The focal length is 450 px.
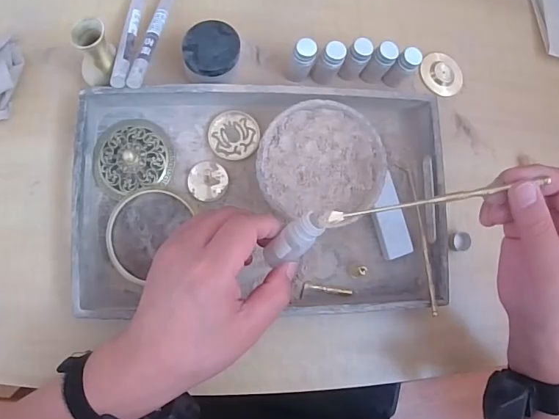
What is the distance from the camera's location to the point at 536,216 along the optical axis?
22.3 cm

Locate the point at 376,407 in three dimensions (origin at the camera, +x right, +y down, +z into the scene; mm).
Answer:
(122, 252, 526)

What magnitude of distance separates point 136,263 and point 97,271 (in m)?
0.04

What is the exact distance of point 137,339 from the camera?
265 millimetres

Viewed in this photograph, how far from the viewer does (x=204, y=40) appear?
34.8cm

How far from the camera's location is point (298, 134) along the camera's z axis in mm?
334

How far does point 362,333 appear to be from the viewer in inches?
15.11

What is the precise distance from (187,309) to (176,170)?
14.9 cm

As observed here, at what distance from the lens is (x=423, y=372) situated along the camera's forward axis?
39.8 centimetres

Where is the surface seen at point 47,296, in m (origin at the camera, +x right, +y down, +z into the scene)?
(-0.200, 0.075, 0.348)

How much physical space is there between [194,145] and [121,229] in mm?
92

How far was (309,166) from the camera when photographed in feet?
1.09

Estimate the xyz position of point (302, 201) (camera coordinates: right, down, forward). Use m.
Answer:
(0.017, -0.006, 0.333)

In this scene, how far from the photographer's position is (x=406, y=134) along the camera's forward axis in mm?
395

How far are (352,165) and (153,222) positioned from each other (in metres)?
0.16

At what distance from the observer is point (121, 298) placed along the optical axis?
0.35 m

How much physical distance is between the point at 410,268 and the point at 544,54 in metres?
0.31

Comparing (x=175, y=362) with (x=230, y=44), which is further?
(x=230, y=44)

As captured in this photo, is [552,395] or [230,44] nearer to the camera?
[552,395]

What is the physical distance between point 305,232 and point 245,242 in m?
0.04
